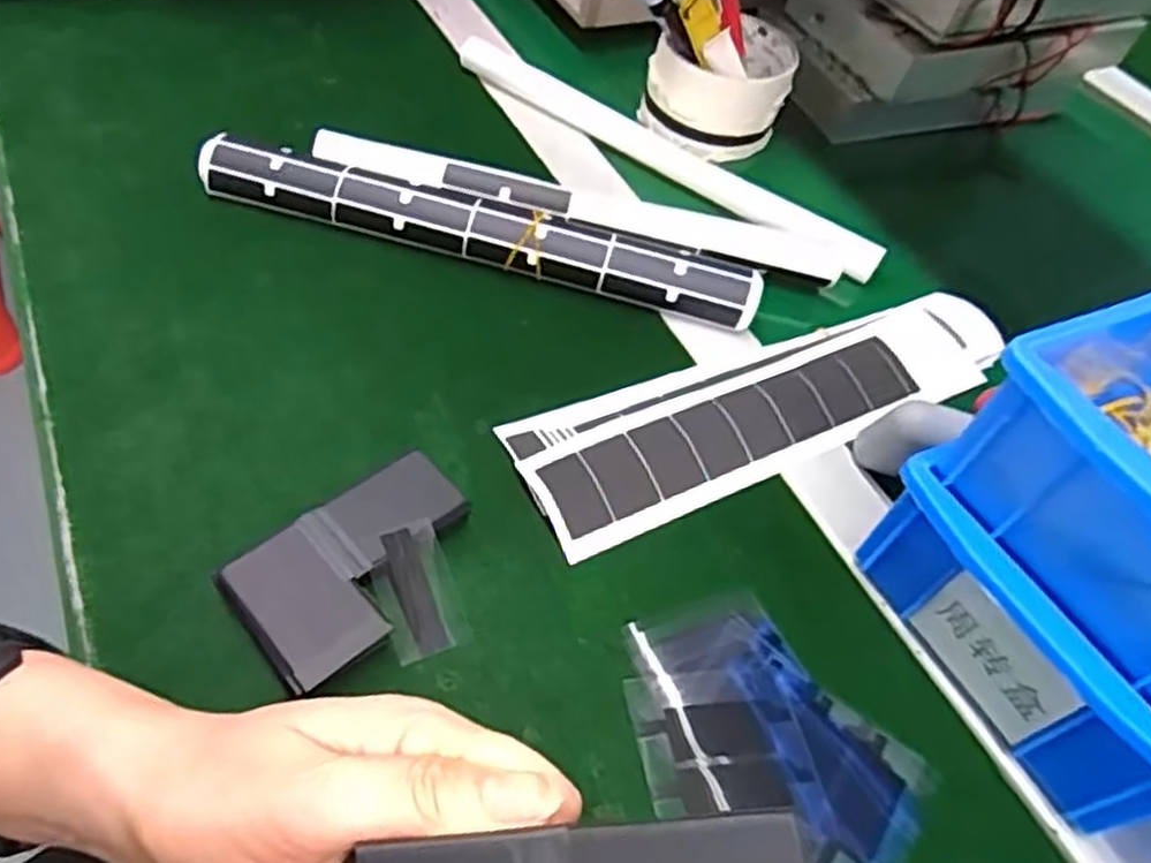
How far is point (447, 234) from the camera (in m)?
0.445
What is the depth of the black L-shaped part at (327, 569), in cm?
33.4
